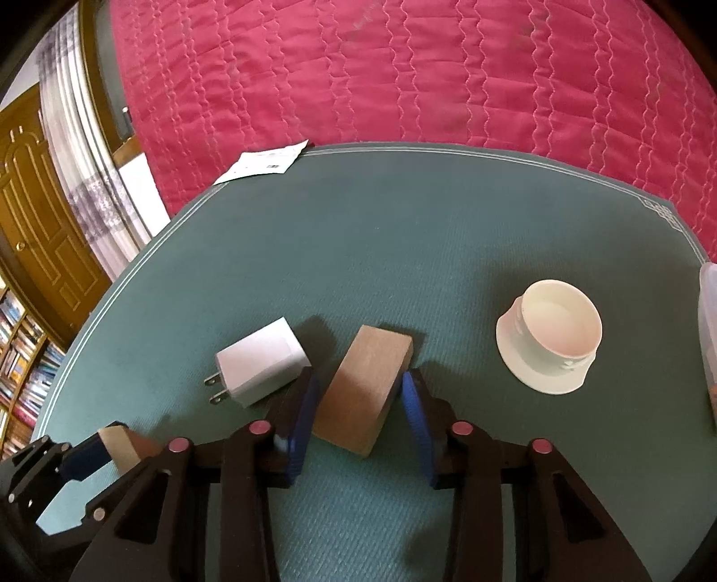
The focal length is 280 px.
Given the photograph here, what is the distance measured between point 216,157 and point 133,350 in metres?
0.477

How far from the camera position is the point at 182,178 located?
1.809 ft

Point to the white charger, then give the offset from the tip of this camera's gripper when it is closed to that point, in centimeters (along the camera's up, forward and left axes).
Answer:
(258, 363), offset (0.7, -0.4, 5.0)

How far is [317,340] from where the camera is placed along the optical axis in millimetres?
155

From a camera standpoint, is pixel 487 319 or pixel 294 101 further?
pixel 294 101

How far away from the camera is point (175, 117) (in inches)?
16.31

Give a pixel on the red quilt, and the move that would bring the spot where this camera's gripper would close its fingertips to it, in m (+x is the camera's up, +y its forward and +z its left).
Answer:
[403, 72], offset (0.359, 0.153, -0.061)

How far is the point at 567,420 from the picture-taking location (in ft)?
0.320

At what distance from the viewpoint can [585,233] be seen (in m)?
0.178

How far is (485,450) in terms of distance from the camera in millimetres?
64

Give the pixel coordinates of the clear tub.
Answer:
[708, 331]

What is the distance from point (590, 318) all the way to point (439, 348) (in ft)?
0.280

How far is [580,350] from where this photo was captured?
98 mm

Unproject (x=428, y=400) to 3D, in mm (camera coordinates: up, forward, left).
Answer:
(-35, 92, -25)

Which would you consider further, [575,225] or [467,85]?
[467,85]

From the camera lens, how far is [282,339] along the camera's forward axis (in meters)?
0.132

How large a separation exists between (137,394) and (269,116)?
0.461 metres

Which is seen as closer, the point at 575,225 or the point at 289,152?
the point at 575,225

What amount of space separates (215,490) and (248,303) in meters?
0.126

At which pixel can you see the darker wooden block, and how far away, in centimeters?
(365, 387), 11.7 centimeters

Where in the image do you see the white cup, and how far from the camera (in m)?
(554, 343), 0.104 m

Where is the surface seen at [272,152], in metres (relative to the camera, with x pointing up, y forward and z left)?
(0.256, 0.405, 0.148)

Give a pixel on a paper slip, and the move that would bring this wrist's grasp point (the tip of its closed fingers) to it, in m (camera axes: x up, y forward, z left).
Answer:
[265,164], offset (0.251, 0.241, 0.146)
